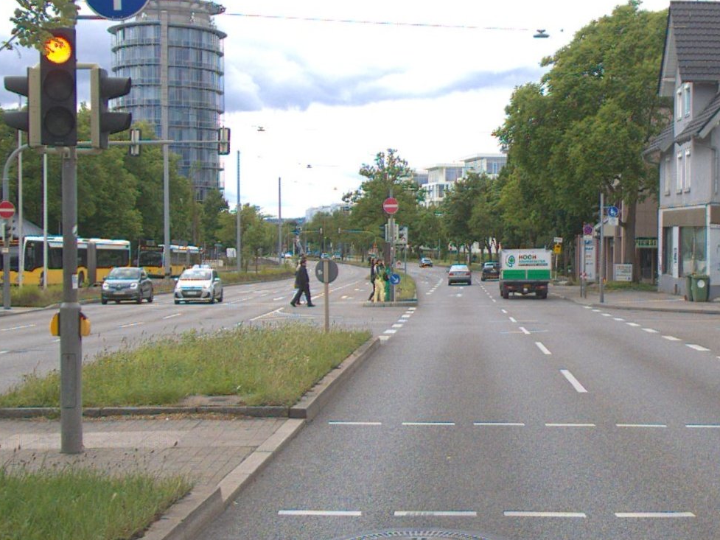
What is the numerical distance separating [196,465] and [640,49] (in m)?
55.7

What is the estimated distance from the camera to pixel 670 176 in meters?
52.5

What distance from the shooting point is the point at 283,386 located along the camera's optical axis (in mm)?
12396

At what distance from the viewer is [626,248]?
246ft

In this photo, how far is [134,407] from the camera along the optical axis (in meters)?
11.7

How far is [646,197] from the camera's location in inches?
2407

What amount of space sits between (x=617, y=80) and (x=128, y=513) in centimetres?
5704

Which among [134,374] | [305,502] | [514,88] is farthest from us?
[514,88]

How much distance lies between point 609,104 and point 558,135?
3396mm

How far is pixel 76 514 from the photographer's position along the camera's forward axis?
589cm

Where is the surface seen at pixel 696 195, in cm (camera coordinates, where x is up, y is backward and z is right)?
(290, -4721, 1365)

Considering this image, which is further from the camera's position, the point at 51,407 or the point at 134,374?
the point at 134,374

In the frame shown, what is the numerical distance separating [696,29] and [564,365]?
112 feet

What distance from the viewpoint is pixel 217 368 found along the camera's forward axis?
44.7 ft

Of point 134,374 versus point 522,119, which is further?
point 522,119

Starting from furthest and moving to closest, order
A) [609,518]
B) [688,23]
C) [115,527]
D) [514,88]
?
[514,88] → [688,23] → [609,518] → [115,527]

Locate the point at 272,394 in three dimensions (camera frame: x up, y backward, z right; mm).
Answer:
(-1164, -11866, -852)

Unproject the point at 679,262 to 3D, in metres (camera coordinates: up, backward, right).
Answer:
(0.30, -50.70, 13.87)

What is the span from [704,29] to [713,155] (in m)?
6.86

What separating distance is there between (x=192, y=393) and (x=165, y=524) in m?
6.19

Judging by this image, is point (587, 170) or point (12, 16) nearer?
point (12, 16)

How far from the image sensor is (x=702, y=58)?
47505 mm

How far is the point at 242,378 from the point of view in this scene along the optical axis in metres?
13.0
